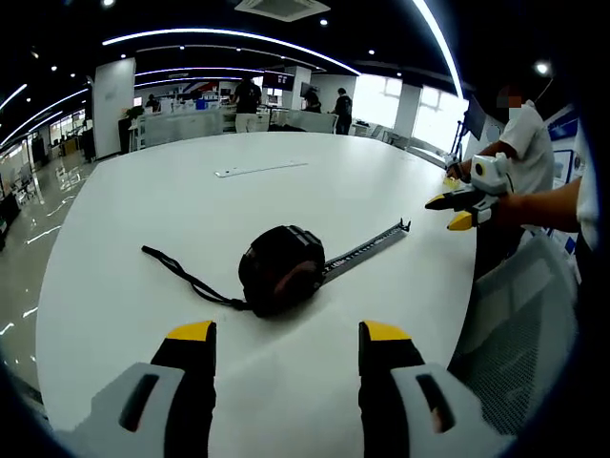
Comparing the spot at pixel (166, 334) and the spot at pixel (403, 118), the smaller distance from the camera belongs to the spot at pixel (166, 334).
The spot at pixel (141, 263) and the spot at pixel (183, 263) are 68 millimetres apart.
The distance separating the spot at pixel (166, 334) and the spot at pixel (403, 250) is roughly 370 millimetres.
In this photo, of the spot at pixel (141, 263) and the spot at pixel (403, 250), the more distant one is the spot at pixel (403, 250).
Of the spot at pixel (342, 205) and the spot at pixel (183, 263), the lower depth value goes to the spot at pixel (183, 263).
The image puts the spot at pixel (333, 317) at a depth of 205 millimetres.
